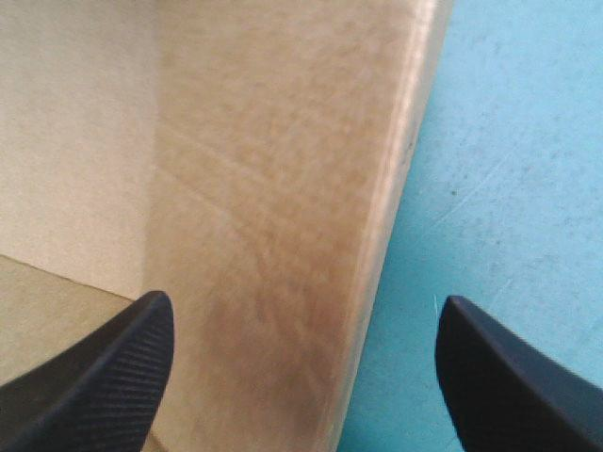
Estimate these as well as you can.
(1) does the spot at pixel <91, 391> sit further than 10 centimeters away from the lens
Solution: no
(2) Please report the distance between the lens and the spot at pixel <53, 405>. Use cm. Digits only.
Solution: 7.0
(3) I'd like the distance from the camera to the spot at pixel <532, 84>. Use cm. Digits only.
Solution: 21.9
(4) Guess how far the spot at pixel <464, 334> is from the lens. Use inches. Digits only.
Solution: 4.1
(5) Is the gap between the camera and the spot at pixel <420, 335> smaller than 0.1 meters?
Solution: no
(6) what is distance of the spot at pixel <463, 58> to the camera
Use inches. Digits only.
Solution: 8.9
